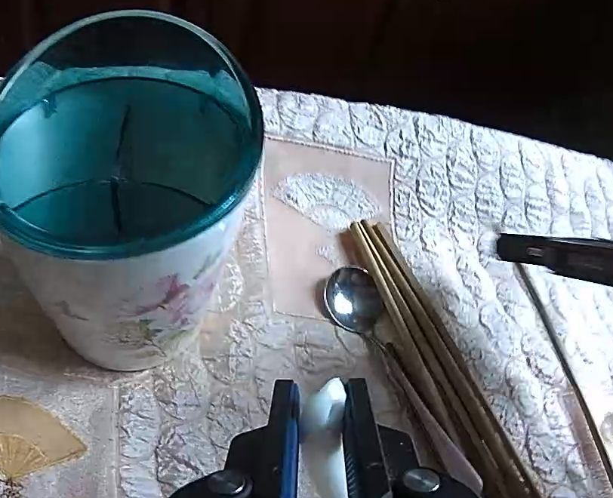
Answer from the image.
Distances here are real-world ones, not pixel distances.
What's the straight distance from the spot at [413, 478] over to the spot at [272, 174]? Looks like 26.8cm.
Tell me the distance from the viewpoint to the spot at [550, 107]. That's 98.1cm.
How far is the spot at [97, 496] from where the picture was taken? Its depth is about 17.9cm.
I want the one farther from the camera, the spot at [330, 306] or the spot at [57, 109]. The spot at [330, 306] is more distant.
Which is more close to camera, the spot at [413, 478] or the spot at [272, 174]? I'd say the spot at [413, 478].
Taking depth into account, what's the distance between the spot at [550, 107] and the spot at [57, 109]? About 109.8cm, straight-line.
Tell me how far into the scene the spot at [278, 244] sits, measured from the camera. Roughly 30.5cm.
What is the distance between the spot at [330, 306] and the spot at [278, 244], measured point to point? The distance is about 5.5cm.
